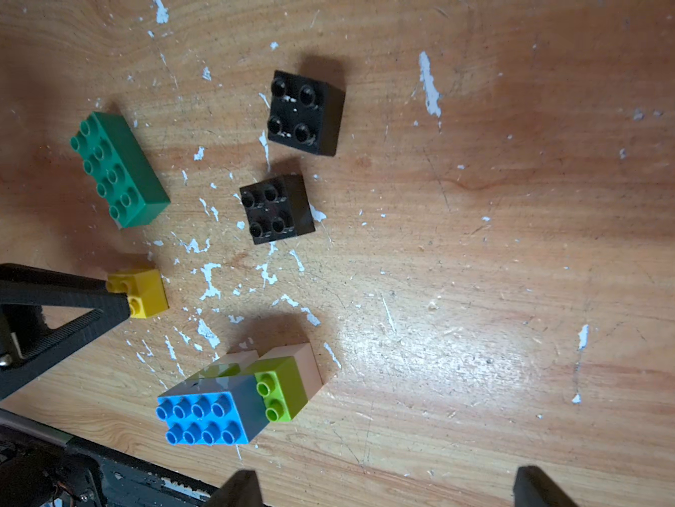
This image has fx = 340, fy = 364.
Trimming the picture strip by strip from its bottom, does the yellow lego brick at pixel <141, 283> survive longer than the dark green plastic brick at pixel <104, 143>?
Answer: no
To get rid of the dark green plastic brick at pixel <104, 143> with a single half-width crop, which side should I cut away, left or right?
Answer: left
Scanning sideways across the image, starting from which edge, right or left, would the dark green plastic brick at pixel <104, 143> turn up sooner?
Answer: left
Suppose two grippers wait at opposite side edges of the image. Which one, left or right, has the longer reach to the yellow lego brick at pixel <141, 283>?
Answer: right
